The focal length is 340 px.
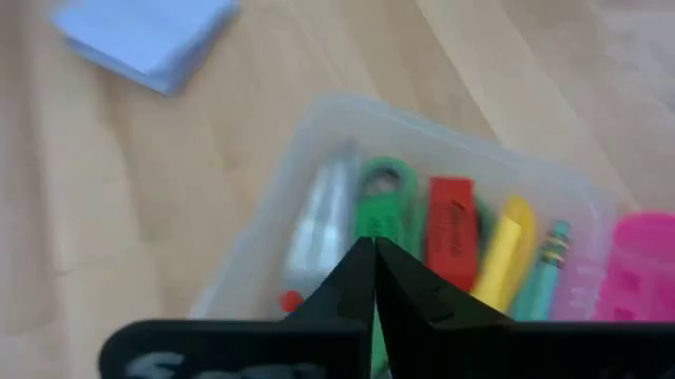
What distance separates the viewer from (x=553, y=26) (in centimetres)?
20.1

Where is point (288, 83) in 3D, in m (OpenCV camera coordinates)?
(-0.030, -0.062, 0.197)

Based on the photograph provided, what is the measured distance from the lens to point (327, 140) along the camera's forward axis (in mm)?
186

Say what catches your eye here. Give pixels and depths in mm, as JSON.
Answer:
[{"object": "box", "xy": [315, 137], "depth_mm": 186}]

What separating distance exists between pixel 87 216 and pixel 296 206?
0.368 feet

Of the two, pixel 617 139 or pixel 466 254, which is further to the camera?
pixel 617 139

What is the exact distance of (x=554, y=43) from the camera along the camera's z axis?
19.8 centimetres

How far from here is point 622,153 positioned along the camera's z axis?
0.177 m

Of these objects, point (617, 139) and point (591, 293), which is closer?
point (591, 293)

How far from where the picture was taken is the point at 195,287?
0.542ft

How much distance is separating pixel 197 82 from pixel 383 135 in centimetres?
11.3

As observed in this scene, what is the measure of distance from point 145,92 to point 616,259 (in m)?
0.252

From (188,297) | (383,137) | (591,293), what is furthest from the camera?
(383,137)

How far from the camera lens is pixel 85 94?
201mm

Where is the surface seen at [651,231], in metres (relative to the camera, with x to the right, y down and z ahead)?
(0.124, 0.016, 0.135)

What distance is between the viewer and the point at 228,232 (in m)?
0.173

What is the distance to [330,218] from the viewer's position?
0.157 metres

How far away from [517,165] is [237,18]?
0.610ft
